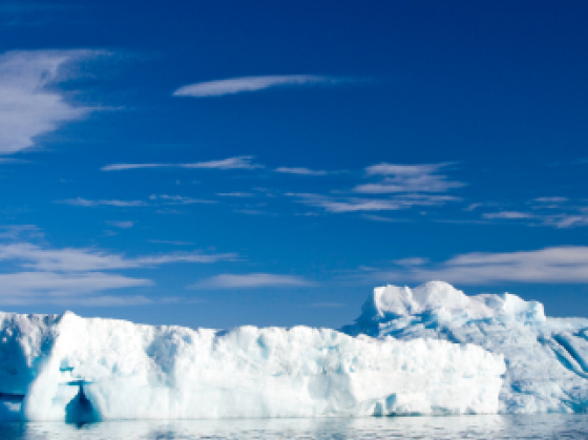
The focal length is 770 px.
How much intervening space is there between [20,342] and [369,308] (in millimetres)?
30326

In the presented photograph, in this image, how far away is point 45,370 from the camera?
31233mm

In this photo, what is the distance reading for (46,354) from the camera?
31251 millimetres

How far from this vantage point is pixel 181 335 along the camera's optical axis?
3402 cm

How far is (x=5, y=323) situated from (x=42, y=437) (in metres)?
9.60

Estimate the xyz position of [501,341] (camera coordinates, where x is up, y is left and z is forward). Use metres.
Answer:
(-7.64, -12.96, 47.97)

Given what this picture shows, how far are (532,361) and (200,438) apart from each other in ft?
95.2

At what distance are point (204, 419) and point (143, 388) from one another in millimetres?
3561

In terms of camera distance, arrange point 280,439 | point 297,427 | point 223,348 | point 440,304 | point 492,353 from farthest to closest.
point 440,304
point 492,353
point 223,348
point 297,427
point 280,439

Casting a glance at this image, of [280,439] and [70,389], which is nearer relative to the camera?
[280,439]

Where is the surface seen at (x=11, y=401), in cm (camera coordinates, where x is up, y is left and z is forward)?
(-815, 1269, 3394)

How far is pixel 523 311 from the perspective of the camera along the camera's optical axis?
54618mm

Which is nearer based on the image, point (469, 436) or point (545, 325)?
point (469, 436)

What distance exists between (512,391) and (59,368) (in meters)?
26.6

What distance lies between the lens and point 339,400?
121ft

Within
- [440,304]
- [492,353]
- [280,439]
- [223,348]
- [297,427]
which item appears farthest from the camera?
[440,304]

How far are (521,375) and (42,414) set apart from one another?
27.6 metres

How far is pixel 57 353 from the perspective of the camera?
31152 millimetres

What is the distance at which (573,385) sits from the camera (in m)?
44.8

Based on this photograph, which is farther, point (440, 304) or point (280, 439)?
point (440, 304)

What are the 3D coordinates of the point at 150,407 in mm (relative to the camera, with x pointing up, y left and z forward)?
(-8313, 6333, 33532)

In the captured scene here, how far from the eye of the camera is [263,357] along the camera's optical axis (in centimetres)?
3502

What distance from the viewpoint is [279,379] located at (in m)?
35.6
